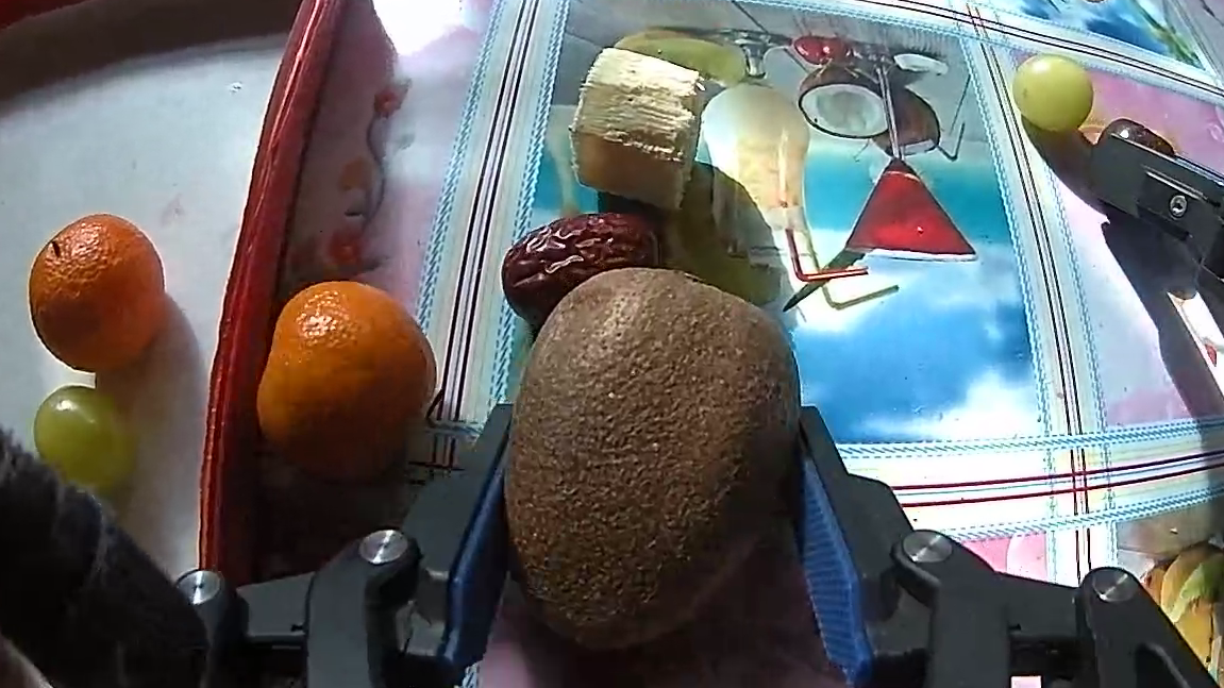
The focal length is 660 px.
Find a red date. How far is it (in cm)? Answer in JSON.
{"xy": [571, 250], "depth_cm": 12.5}
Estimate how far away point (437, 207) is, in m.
0.145
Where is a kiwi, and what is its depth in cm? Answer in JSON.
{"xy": [654, 423], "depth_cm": 8.9}
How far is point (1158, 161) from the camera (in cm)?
13.0
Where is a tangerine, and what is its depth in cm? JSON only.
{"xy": [347, 380], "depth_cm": 9.7}
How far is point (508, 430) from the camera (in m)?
0.106
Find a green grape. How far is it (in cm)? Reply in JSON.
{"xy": [1050, 87], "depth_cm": 15.7}
